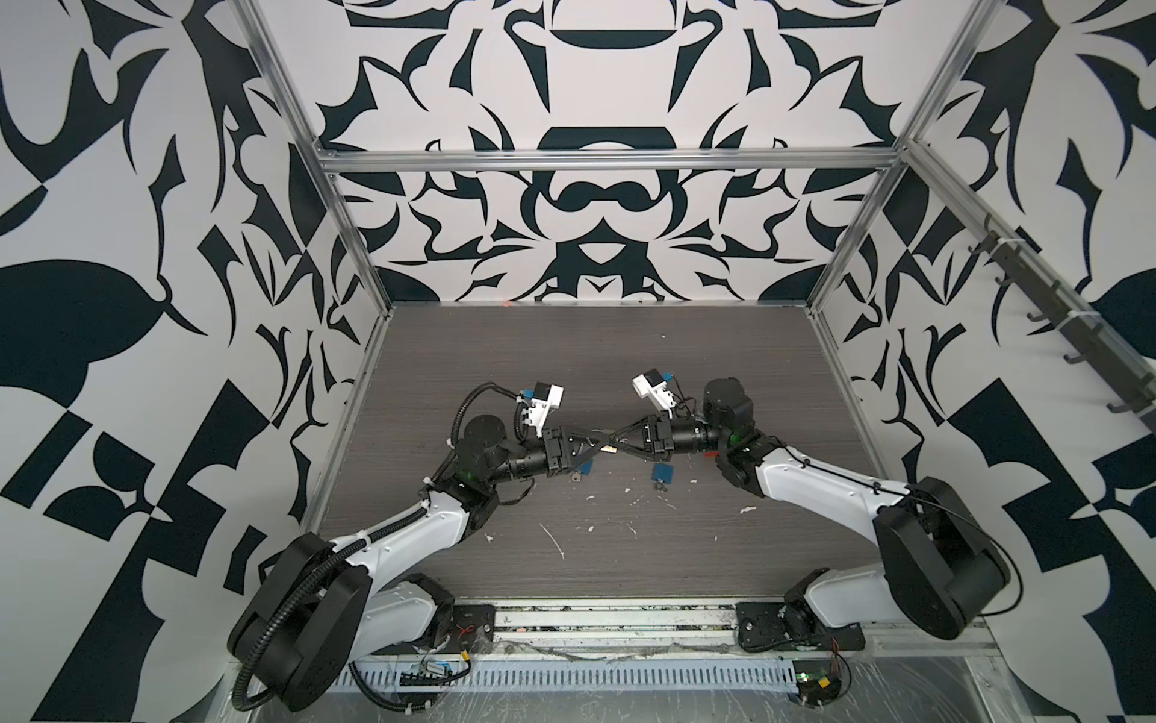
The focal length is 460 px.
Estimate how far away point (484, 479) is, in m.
0.635
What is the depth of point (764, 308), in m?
1.265
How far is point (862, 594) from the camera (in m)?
0.551
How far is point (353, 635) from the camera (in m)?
0.450
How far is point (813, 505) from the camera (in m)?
0.567
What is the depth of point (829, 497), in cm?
53.8
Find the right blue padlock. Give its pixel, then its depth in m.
(663, 473), 0.941 m
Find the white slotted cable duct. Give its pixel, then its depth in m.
(559, 673), 0.719 m
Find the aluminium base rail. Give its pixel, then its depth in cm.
(522, 629), 76.6 cm
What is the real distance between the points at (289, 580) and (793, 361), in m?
1.083
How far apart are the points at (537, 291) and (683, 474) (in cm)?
62.1
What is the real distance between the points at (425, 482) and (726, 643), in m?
0.549
